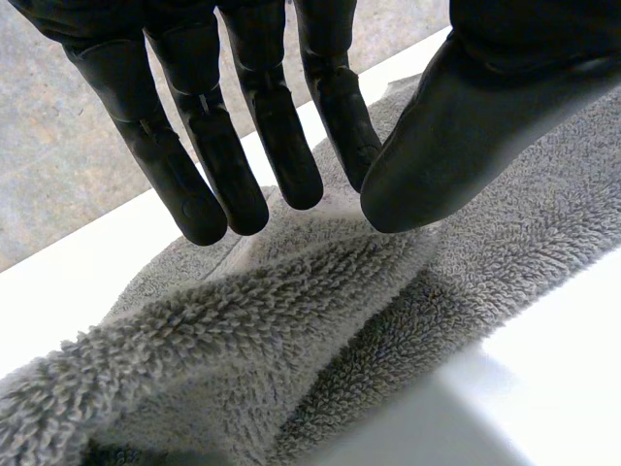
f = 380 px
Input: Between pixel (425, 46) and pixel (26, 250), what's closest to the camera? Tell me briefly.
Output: Of pixel (425, 46) and pixel (26, 250), the one in front from the camera's view is pixel (26, 250).
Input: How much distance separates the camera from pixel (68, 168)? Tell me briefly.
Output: The z-distance from the camera to pixel (68, 168) is 0.597 meters.
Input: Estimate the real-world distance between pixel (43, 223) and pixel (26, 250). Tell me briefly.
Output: Pixel (43, 223) and pixel (26, 250) are 0.052 meters apart.
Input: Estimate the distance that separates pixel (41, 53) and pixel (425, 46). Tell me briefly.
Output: The real-world distance between pixel (41, 53) and pixel (425, 46) is approximately 0.639 meters.
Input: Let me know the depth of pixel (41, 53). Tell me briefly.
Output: The estimated depth of pixel (41, 53) from the camera is 0.541 meters.
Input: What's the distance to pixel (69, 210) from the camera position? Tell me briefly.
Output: The distance from the camera to pixel (69, 210) is 0.615 meters.
